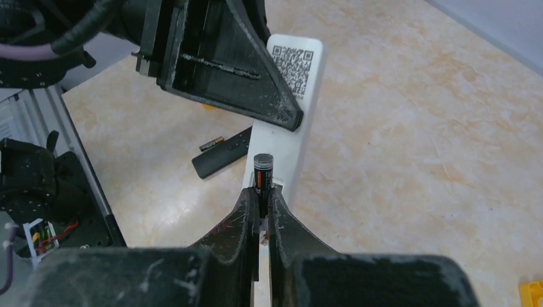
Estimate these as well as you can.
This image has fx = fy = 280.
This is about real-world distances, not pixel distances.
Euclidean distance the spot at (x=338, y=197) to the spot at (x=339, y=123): 127 mm.
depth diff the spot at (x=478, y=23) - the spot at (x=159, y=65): 349 mm.
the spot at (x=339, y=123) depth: 465 mm.
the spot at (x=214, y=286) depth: 40 mm.
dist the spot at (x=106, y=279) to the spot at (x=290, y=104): 140 mm.
